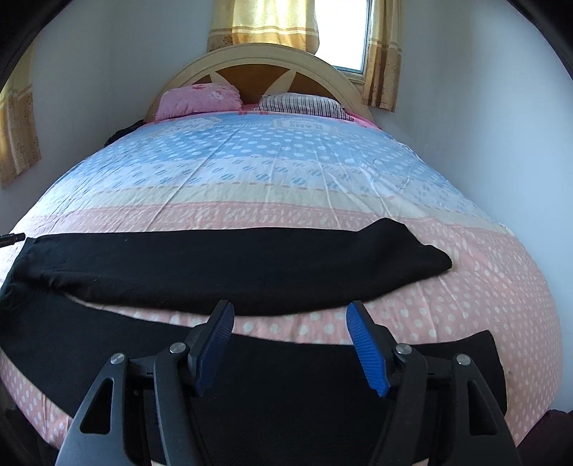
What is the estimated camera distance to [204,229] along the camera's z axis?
0.996 feet

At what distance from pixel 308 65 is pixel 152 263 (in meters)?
1.738

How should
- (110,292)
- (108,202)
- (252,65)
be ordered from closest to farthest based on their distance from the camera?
(110,292) → (108,202) → (252,65)

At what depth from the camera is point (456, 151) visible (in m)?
1.227

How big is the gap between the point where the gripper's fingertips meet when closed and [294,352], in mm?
67

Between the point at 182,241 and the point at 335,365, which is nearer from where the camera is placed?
the point at 335,365

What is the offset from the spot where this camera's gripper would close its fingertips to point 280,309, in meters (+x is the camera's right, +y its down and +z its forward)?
(-0.009, 0.024, 0.075)

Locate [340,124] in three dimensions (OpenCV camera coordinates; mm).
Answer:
(268, -642, 1016)

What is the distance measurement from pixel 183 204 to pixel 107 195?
9.73 inches

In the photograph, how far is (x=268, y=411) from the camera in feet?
0.433

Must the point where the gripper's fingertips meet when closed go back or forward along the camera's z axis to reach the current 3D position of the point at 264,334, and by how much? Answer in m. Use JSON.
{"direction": "forward", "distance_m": 0.055}

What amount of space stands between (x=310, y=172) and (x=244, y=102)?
1.416m

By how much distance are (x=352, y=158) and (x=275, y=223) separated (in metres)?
0.400

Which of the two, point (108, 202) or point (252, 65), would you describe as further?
point (252, 65)

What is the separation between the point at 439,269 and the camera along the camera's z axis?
0.251 m

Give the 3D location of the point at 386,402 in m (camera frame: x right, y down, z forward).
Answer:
(0.080, 0.128, 0.134)

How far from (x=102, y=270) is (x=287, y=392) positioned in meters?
0.271

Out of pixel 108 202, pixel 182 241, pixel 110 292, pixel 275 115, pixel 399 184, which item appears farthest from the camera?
pixel 275 115

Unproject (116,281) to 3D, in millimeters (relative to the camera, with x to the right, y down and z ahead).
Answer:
(-201, 41, 197)

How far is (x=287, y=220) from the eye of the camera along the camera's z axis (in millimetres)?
327

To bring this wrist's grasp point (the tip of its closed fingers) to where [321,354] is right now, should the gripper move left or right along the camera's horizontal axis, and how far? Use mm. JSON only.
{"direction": "right", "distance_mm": 26}

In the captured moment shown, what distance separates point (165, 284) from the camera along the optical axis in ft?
0.680

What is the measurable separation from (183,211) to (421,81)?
211.0 centimetres

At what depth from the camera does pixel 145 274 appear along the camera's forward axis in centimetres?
22.2

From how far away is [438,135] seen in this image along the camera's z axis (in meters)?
1.414

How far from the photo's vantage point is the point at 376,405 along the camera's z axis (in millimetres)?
133

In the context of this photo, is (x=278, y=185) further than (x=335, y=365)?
Yes
